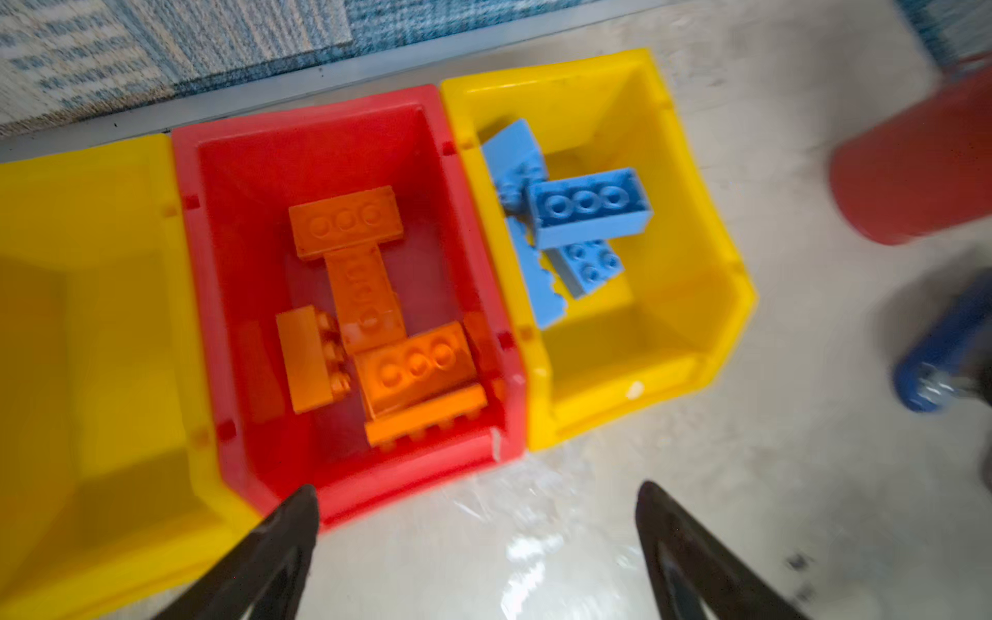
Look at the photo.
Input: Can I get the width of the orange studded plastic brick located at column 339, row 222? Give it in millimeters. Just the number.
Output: 30
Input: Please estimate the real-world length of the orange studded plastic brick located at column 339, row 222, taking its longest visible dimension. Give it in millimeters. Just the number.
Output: 63
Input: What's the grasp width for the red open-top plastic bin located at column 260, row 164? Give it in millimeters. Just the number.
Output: 119
